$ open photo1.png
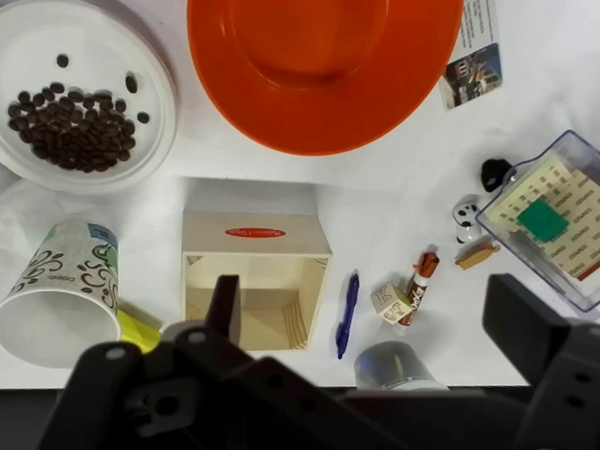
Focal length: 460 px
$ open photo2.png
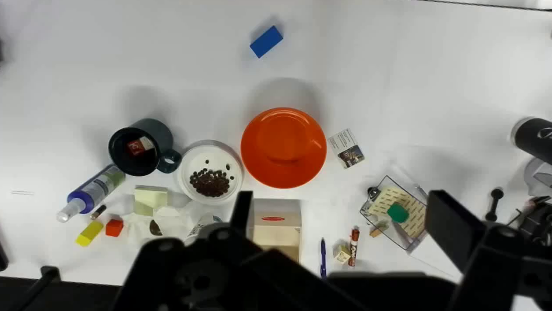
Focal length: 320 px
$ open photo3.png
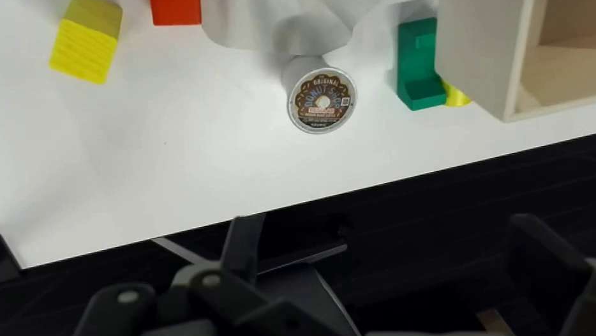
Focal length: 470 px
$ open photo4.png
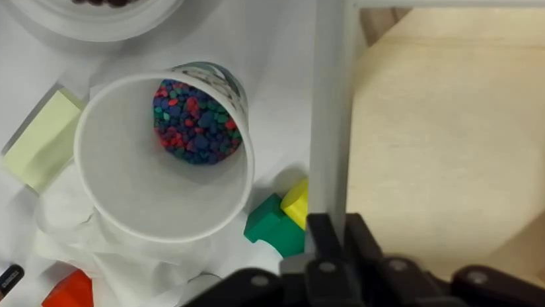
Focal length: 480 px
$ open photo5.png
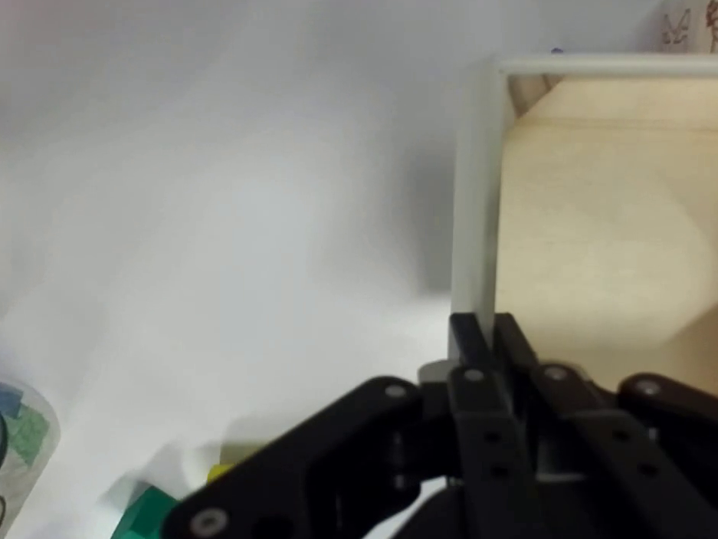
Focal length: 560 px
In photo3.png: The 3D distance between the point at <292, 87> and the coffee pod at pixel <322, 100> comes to 2.2cm.
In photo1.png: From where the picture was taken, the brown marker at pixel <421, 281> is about 50.9cm away.
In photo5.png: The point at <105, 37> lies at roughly 22.5cm from the camera.
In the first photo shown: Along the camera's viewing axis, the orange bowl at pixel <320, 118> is 34.6cm out.
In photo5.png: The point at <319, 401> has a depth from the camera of 29.4cm.
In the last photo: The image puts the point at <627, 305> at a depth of 21.8cm.
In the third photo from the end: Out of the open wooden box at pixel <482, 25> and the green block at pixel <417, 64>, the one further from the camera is the green block.
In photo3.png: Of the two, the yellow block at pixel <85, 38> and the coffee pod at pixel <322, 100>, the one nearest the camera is the yellow block.
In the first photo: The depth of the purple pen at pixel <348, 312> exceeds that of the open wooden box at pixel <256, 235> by 12.2cm.
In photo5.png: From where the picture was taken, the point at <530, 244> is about 20.9cm away.
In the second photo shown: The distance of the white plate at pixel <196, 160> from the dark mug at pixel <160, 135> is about 10.6cm.
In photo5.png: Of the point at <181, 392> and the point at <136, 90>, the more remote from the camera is the point at <181, 392>.
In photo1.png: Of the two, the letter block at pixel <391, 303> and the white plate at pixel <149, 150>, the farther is the letter block.
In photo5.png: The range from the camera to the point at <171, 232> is 25.7cm.
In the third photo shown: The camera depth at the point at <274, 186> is 39.6cm.
